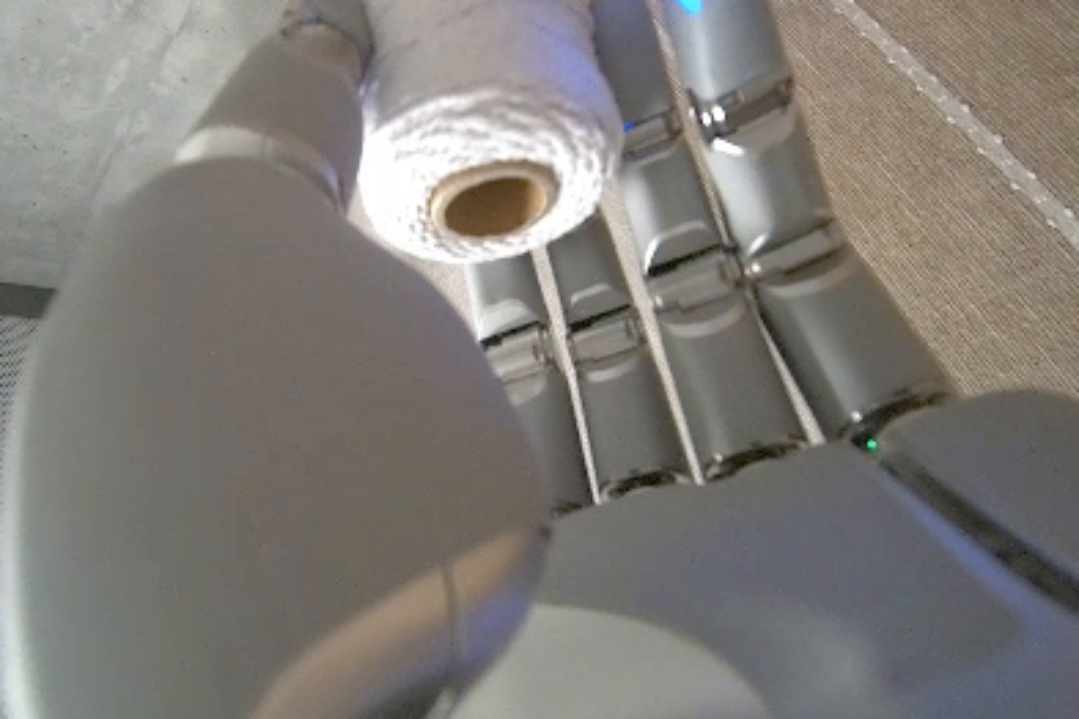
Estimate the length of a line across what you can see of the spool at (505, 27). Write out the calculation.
Actual size: about 4.2 cm
Opposite edges: (371, 43), (590, 18)
Apparent size = sqrt((590 - 371)^2 + (43 - 18)^2) = 220 px
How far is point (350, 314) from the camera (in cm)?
6.1
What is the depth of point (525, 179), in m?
0.12
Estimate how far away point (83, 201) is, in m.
1.14
